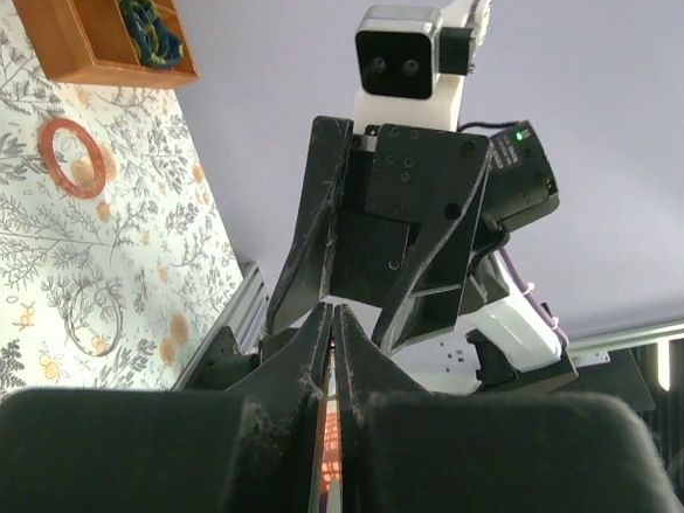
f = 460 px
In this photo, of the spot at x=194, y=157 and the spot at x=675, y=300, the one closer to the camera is the spot at x=194, y=157.
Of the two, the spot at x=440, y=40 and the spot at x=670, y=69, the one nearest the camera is the spot at x=440, y=40.
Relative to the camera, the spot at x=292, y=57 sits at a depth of seventy centimetres.
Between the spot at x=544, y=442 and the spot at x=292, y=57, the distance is seventy-four centimetres.
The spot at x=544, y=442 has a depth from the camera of three centimetres.
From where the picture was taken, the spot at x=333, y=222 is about twenty-four centimetres away.
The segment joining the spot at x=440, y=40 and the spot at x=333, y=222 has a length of eleven centimetres.
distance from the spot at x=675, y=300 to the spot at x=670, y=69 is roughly forty-one centimetres
